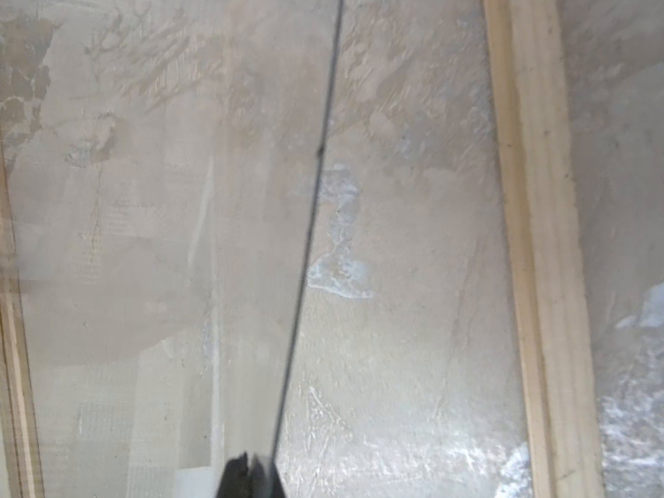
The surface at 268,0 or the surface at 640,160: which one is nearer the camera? surface at 640,160
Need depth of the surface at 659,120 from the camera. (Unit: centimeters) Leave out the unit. 16.9
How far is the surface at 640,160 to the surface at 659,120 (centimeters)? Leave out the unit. 1.3
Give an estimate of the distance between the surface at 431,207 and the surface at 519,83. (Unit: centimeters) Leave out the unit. 5.2
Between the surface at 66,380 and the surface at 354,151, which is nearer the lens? surface at 354,151
